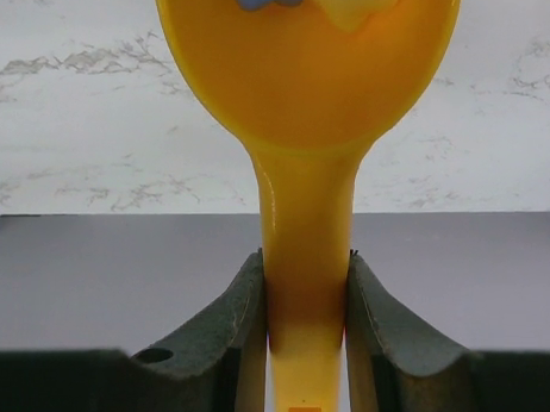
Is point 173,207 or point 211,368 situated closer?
point 211,368

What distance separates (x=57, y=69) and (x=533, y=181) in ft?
1.415

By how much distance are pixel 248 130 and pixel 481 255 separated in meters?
0.543

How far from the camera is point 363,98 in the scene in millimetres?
98

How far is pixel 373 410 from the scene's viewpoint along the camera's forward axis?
7.0cm

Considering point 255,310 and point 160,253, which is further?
point 160,253

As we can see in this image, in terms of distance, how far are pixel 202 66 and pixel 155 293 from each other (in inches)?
15.71

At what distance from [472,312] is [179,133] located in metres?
0.401

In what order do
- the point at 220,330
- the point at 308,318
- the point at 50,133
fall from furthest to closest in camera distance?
the point at 50,133
the point at 308,318
the point at 220,330

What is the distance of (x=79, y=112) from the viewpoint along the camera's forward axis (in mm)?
292

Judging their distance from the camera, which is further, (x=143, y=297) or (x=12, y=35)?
(x=143, y=297)

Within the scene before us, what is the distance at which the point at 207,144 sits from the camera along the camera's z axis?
0.337 metres

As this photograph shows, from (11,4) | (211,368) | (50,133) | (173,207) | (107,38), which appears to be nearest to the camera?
(211,368)

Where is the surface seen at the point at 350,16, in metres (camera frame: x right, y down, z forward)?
(0.016, -0.040, 0.095)

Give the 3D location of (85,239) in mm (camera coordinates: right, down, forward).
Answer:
(-186, 33, 475)

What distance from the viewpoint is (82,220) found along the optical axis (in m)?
0.481

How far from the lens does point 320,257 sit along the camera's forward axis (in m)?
0.116

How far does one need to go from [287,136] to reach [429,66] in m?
0.033

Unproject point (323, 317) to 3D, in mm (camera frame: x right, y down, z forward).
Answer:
(13, 30, 124)

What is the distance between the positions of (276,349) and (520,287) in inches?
20.88

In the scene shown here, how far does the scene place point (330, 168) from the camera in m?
0.103

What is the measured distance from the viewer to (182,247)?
19.34 inches

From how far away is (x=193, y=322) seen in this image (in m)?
0.092
